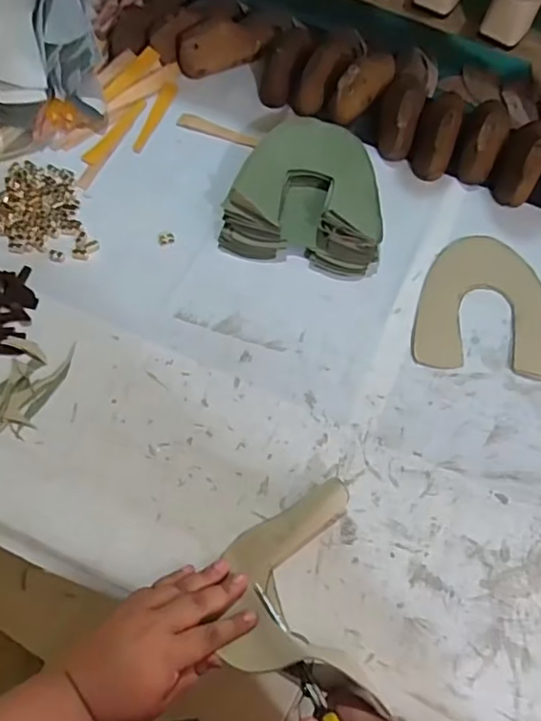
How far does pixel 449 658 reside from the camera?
1.578ft

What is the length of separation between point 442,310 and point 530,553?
0.835 feet

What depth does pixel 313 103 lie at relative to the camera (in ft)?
2.389

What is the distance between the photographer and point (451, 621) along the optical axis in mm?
494

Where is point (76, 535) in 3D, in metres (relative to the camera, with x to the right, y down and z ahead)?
(-0.170, 0.153, 0.508)

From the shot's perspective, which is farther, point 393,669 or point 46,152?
point 46,152

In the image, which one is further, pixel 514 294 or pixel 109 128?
pixel 109 128

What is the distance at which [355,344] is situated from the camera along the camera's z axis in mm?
603

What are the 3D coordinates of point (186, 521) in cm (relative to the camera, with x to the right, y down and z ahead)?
(-7.5, 14.5, 52.1)

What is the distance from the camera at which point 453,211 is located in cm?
68.0

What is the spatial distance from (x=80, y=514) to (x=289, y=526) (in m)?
0.186

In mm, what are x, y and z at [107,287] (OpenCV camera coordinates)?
(-175, -78, 622)

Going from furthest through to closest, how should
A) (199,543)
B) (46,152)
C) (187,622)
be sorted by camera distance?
(46,152)
(199,543)
(187,622)

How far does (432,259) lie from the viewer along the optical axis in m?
0.650

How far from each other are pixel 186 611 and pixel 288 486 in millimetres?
141

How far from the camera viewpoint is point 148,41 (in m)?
0.739

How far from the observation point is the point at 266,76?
29.09 inches

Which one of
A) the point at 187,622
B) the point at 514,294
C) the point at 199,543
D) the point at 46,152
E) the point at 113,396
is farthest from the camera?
the point at 46,152

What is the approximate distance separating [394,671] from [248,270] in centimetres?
40.9

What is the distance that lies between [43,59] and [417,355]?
1.731 feet

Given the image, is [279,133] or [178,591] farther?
[279,133]

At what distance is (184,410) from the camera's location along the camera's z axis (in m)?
0.562

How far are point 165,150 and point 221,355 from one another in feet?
0.937
